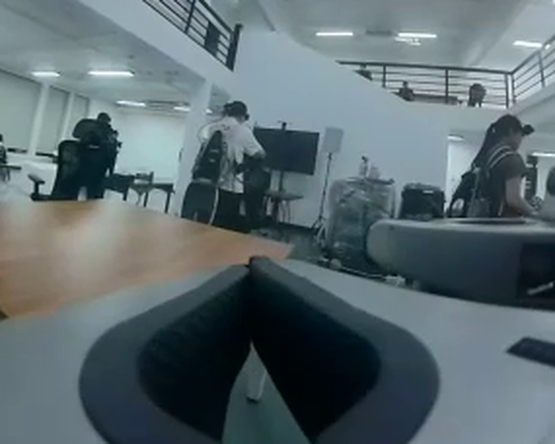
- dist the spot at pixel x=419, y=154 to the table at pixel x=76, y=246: 14.8 ft
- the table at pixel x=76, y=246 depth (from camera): 2.5 ft
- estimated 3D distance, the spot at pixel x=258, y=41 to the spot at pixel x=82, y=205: 15.1 ft
